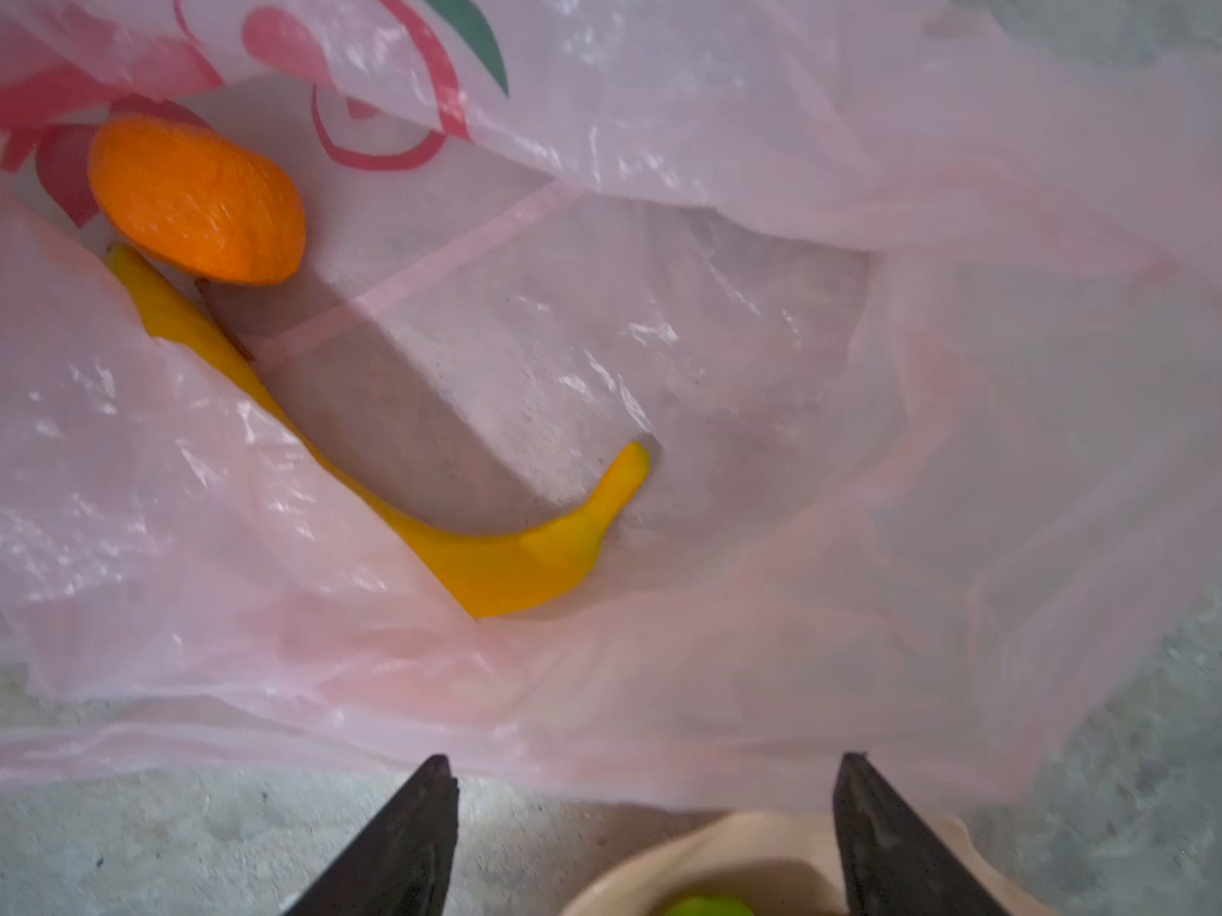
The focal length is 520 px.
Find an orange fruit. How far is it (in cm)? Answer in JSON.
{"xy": [189, 195], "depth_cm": 16.0}
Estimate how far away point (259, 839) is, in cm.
19.8
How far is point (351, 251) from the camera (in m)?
0.21
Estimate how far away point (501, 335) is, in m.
0.21
